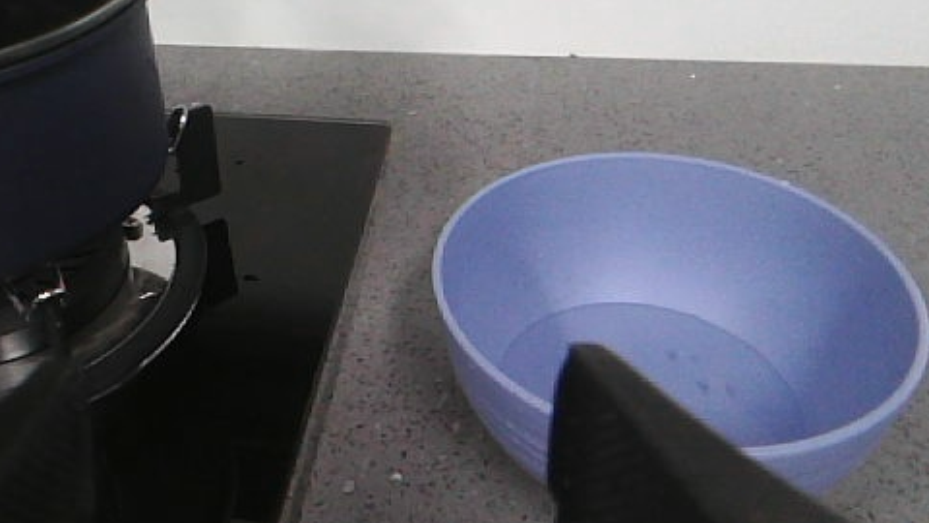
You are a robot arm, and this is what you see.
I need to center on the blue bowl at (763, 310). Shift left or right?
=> Right, I think.
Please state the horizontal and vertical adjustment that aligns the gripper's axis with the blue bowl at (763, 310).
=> The gripper should go 164mm to the right and 106mm down.
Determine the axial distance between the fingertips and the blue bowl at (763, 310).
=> The blue bowl at (763, 310) is 212mm ahead.
